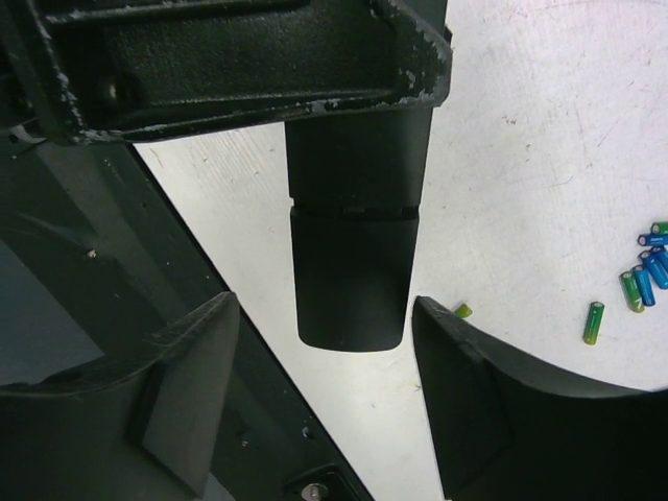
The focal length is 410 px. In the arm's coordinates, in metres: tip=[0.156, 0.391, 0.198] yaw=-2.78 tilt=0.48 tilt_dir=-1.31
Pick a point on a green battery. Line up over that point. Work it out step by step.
Green battery: pixel (595, 317)
Going straight down, the gripper lands at: (323, 300)
Gap right in the image ≈ 0.263 m
Gap up in the image ≈ -0.127 m
Image right, in the arm's axes = (cos(yaw), sin(yaw)) = (cos(-2.78), sin(-2.78)) = (-0.935, -0.354)
Image up, in the arm's axes = (-sin(yaw), cos(yaw)) = (0.354, -0.935)
Move = gap right × image right + gap up × image up = 0.263 × (-0.935, -0.354) + (-0.127) × (0.354, -0.935) = (-0.291, 0.026) m
New position = tip + move = (0.156, 0.391) + (-0.291, 0.026) = (-0.135, 0.417) m
Distance to move = √((-0.291)² + 0.026²) = 0.292 m
Lined up already (within 0.02 m)? 0.292 ≥ 0.02, so no
